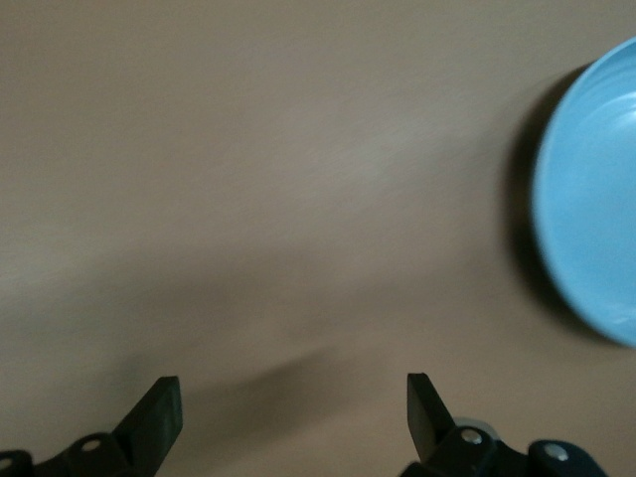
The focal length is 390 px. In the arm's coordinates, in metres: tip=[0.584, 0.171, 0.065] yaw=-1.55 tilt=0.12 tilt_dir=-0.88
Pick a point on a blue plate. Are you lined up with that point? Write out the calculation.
Blue plate: at (583, 186)
Spot straight below the gripper: (290, 334)
Gap right in the picture ≈ 0.191 m
Gap up in the picture ≈ 0.088 m
Picture right, in the arm's axes = (cos(yaw), sin(yaw)) = (cos(-1.55), sin(-1.55)) = (0.021, -1.000)
Picture up, in the arm's axes = (-sin(yaw), cos(yaw)) = (1.000, 0.021)
Move = gap right × picture right + gap up × picture up = 0.191 × (0.021, -1.000) + 0.088 × (1.000, 0.021) = (0.092, -0.189) m
New position = tip + move = (0.584, 0.171) + (0.092, -0.189) = (0.676, -0.018) m
Length of the move = √(0.092² + (-0.189)²) = 0.210 m
Lined up (within 0.02 m)? 0.210 ≥ 0.02, so no
